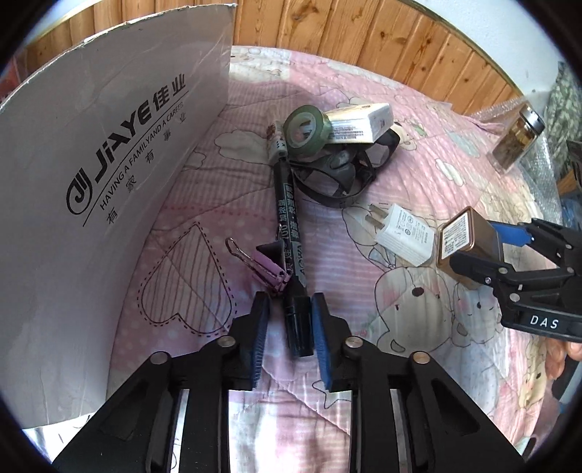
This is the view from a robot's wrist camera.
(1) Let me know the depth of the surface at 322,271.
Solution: 15 centimetres
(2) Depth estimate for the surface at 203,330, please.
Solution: 12 centimetres
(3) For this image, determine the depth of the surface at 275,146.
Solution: 16 centimetres
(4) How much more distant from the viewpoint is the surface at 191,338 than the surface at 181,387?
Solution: 5 centimetres
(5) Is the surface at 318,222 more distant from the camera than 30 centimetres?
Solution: no
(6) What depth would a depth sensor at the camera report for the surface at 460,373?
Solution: 12 centimetres
